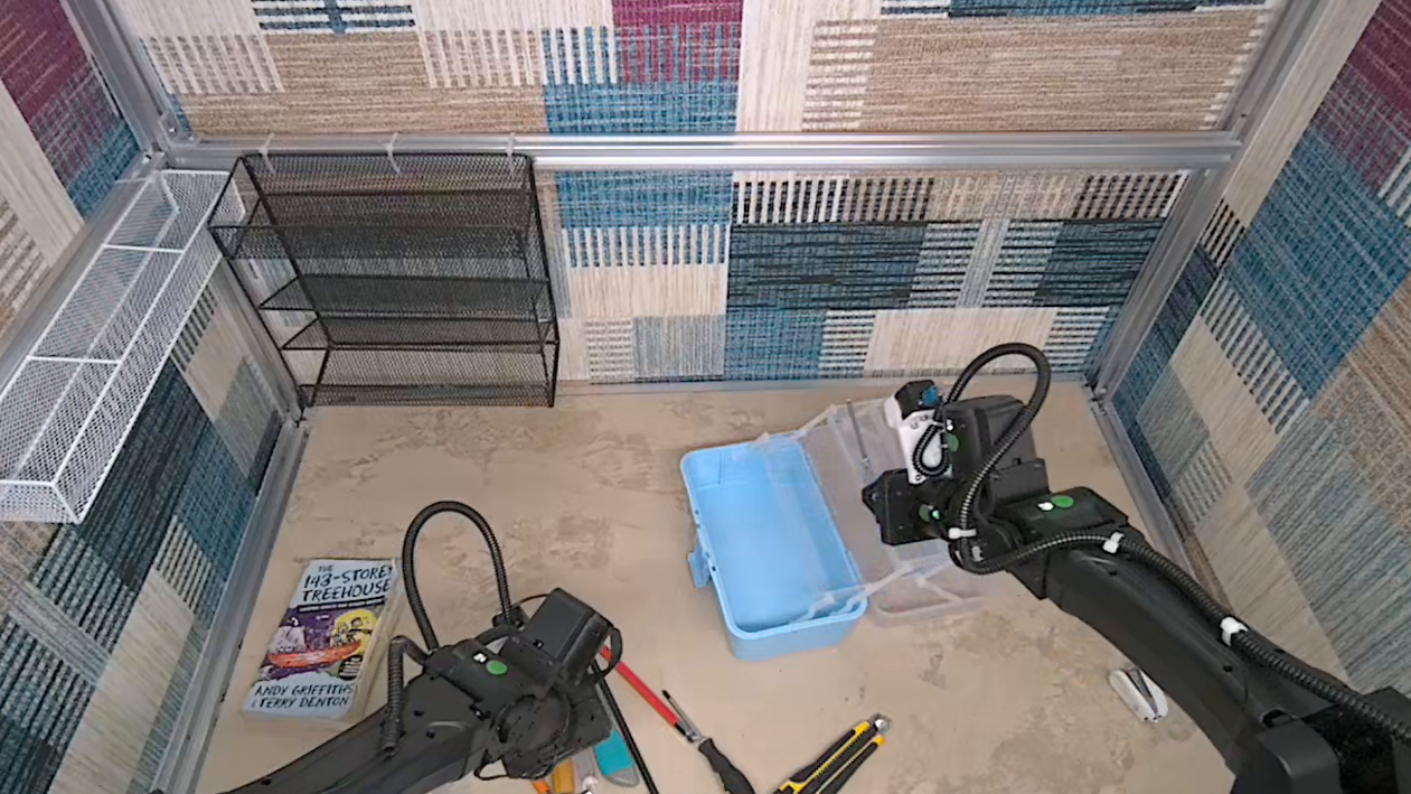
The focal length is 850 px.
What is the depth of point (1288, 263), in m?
0.901
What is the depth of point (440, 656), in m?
0.610
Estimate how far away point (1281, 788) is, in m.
0.433
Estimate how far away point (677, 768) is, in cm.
88.0
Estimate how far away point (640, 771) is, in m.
0.877
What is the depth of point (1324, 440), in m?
0.860
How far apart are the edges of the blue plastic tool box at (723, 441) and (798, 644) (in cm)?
28.2
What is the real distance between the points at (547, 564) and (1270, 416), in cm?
84.0
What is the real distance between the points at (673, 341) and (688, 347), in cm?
2.5
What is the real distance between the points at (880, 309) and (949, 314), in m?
0.102
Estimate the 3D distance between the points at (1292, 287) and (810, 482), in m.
0.546
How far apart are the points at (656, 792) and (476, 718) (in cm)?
35.7
